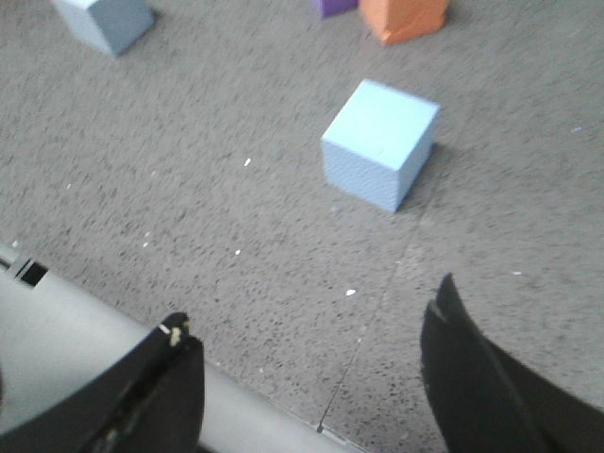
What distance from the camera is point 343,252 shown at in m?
0.340

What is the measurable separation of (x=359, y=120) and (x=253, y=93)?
13.9 centimetres

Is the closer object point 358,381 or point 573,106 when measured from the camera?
point 358,381

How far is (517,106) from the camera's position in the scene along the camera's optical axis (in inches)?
15.27

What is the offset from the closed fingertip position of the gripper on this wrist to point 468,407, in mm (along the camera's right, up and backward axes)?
(29, -4, 29)

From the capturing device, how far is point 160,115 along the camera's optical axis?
16.67 inches

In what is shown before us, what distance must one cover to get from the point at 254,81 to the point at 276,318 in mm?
226

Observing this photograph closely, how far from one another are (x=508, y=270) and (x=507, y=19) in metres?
0.256

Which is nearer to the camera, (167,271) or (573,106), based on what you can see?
(167,271)

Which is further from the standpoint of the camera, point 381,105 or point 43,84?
point 43,84

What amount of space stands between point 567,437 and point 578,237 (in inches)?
12.18

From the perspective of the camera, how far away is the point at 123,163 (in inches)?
15.77

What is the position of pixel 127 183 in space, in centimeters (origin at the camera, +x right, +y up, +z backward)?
(-14.3, 2.7, -39.0)

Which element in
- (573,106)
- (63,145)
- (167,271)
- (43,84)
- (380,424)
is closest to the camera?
(380,424)

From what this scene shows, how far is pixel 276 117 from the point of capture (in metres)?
0.408

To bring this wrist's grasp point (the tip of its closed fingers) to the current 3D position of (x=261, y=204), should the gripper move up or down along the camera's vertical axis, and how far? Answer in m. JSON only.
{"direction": "up", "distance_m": 0.041}

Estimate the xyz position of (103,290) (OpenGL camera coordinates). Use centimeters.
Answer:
(-14.5, -5.5, -34.6)

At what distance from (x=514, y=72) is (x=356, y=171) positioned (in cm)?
18.9

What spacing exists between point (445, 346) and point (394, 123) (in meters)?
0.241

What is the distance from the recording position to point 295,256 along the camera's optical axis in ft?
1.124

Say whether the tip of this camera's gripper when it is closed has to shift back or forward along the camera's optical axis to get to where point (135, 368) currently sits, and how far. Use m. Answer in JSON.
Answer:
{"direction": "back", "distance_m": 0.031}

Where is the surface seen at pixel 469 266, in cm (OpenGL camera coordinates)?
(11.9, -3.6, -32.5)

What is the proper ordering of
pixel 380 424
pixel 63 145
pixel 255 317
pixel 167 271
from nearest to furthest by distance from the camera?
1. pixel 380 424
2. pixel 255 317
3. pixel 167 271
4. pixel 63 145

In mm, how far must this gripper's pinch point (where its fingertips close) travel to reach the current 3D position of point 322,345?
201

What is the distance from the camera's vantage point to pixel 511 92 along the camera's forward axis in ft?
1.296

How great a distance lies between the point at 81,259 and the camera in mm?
360

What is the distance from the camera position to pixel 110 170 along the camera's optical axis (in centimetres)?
39.8
